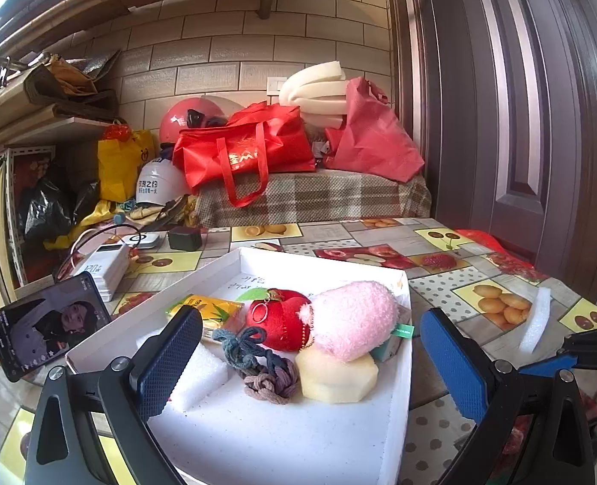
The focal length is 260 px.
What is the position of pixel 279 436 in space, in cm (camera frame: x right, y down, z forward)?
(-1.5, 13.6, 14.8)

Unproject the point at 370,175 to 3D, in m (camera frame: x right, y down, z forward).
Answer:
(0.214, -0.201, 0.753)

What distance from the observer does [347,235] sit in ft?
1.923

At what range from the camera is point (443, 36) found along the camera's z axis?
620 millimetres

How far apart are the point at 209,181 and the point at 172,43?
0.765 meters

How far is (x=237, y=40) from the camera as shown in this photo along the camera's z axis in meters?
0.858

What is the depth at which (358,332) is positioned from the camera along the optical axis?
18.1 centimetres

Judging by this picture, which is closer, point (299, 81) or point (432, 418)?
point (432, 418)

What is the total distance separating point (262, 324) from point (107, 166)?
827 mm

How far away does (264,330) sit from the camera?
200 mm

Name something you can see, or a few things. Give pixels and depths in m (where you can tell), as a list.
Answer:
- pink plush toy (352, 318): 0.186 m
- yellow-green packet (205, 307): 0.255 m
- white foam strip (536, 320)
- pale yellow sponge block (338, 380): 0.176 m
- table (456, 300): 0.320 m
- white tray (279, 442): 0.143 m

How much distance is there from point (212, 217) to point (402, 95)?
0.836 meters

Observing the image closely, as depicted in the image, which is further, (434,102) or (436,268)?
(434,102)

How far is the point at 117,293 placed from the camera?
1.068 feet

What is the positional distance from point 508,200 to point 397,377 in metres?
0.792

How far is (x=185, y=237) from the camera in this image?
0.496m

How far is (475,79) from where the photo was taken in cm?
68.2

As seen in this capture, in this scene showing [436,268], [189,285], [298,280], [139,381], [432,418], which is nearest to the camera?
[139,381]
